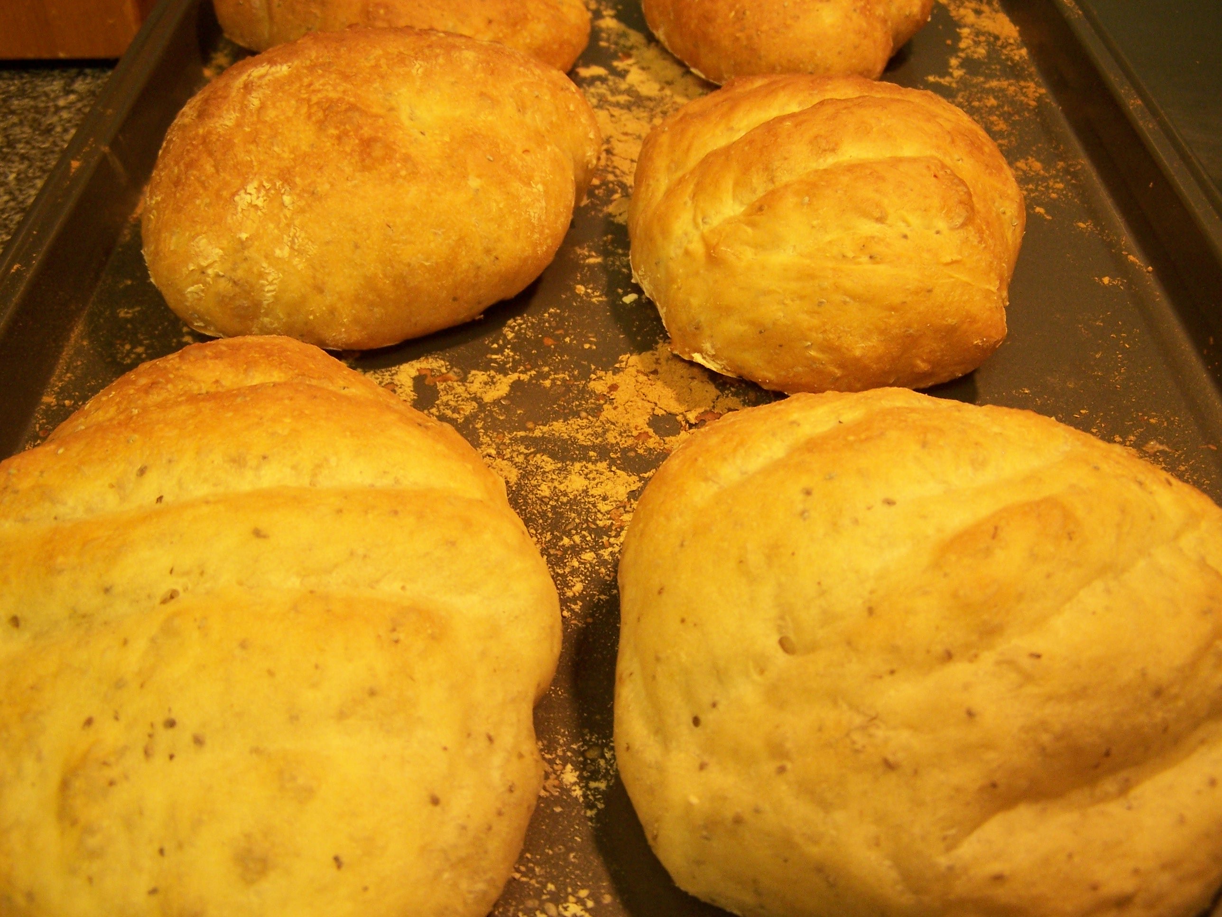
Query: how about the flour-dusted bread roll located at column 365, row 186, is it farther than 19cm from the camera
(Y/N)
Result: Y
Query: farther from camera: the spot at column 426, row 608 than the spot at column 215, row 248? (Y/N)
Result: N
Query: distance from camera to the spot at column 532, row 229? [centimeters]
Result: 38.8cm
